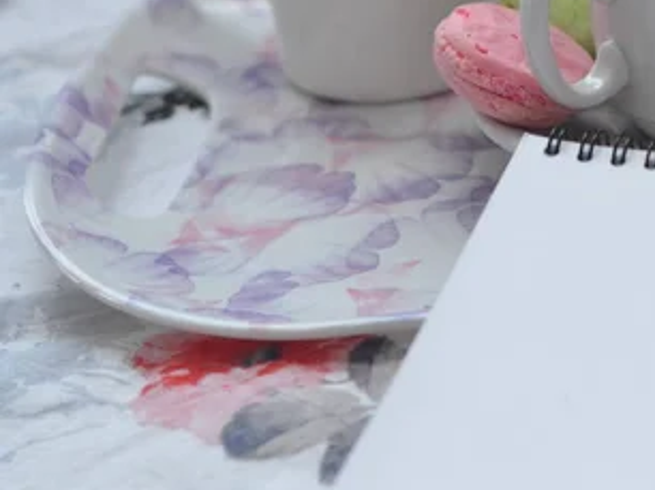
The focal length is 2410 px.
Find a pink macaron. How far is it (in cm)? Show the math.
Location: (501, 65)
Endpoints: (437, 28), (572, 112)
Span in the image = √((572 − 437)² + (112 − 28)²) = 159 px
True span ≈ 4.1 cm
Distance = focal length × true span / span in the image = 2410 × 4.1 / 159 = 62.1 cm
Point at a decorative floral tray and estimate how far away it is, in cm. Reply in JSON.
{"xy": [429, 165], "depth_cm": 66.4}
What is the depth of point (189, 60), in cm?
74.7
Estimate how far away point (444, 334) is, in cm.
55.7
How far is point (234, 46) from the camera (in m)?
0.753
